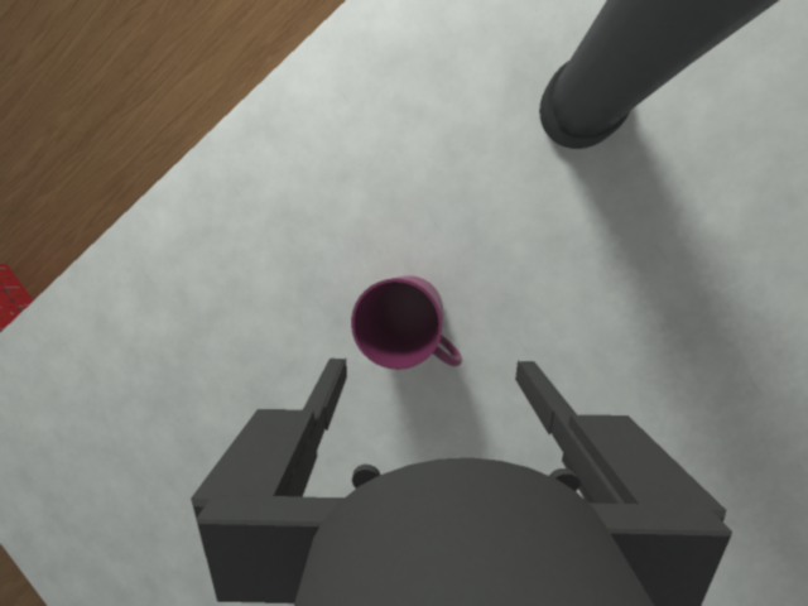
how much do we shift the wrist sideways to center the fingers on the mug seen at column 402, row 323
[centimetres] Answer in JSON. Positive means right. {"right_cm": -1.9}
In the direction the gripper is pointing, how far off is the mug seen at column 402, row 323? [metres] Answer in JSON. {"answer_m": 0.253}
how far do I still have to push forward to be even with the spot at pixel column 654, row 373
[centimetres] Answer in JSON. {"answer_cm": 21.4}
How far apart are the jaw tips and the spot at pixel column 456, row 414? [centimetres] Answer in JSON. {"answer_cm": 30.2}
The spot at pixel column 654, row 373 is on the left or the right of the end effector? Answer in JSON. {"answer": "right"}
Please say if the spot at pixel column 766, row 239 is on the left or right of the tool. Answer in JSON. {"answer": "right"}
